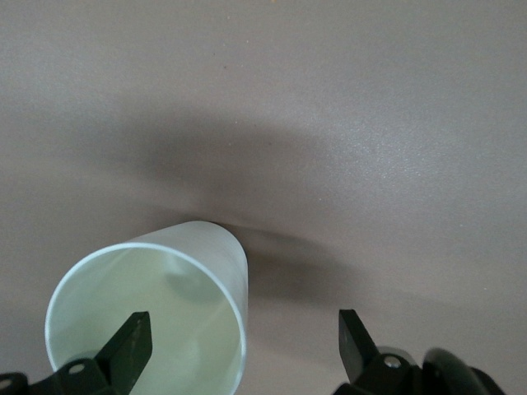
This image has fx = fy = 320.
[INFO] distance from camera to the cup at pixel (182,273): 195 millimetres
[INFO] hand lateral shift for the cup at pixel (182,273): left by 40 millimetres
[INFO] Wrist image vertical direction from the gripper axis for the cup at pixel (182,273): up
